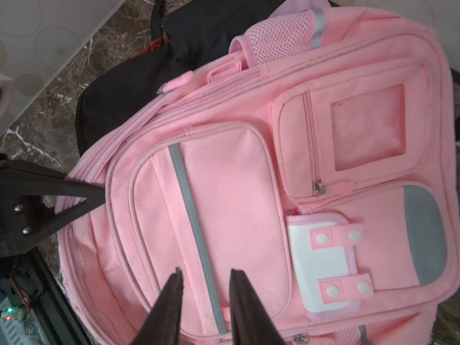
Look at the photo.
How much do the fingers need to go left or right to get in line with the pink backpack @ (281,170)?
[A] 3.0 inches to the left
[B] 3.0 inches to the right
B
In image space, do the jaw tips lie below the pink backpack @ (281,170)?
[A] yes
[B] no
A
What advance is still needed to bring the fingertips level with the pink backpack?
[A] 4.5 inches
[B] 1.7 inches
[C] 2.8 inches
A
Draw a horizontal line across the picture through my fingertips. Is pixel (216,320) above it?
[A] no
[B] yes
A
